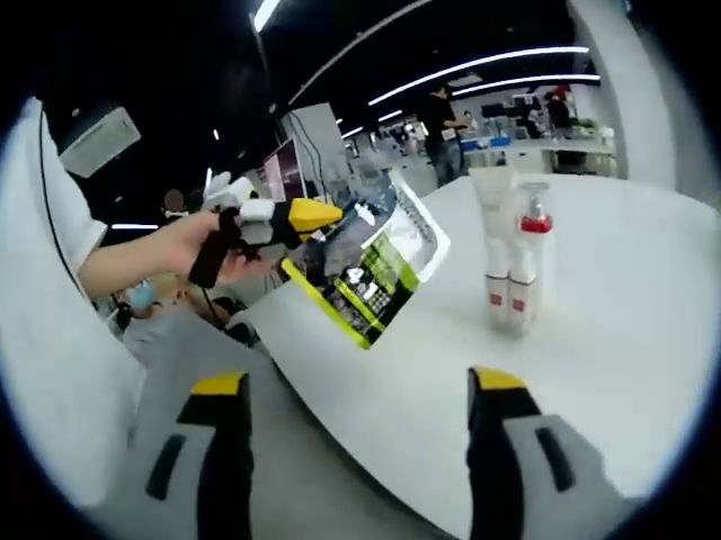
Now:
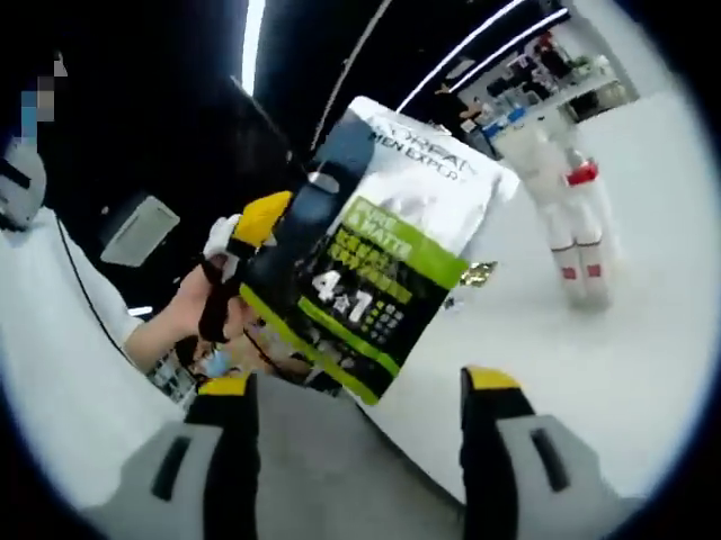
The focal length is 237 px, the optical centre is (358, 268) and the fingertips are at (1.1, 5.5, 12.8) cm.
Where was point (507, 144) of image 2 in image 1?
[480, 176]
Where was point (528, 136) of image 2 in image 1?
[502, 178]
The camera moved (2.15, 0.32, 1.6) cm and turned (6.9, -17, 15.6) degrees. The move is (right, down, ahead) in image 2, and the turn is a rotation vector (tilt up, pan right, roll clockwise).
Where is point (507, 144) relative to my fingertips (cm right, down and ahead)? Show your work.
Match in image 1: (480, 176)
Lens distortion: too large to triangulate
Depth by eye ≈ 18.2 cm
Right of the camera ≈ 15.3 cm
Down from the camera ≈ -12.8 cm
Offset = (right, down, depth) − fingertips = (15.3, -12.8, 18.2) − (1.1, 5.5, 12.8) = (14.2, -18.3, 5.4) cm
Between the fingers? no
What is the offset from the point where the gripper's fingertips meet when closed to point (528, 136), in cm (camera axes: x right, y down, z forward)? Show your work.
Match in image 1: (502, 178)
Lens distortion: too large to triangulate
Depth by eye ≈ 15.7 cm
Right of the camera ≈ 16.5 cm
Down from the camera ≈ -12.8 cm
Offset = (right, down, depth) − fingertips = (16.5, -12.8, 15.7) − (1.1, 5.5, 12.8) = (15.4, -18.3, 2.9) cm
Between the fingers? no
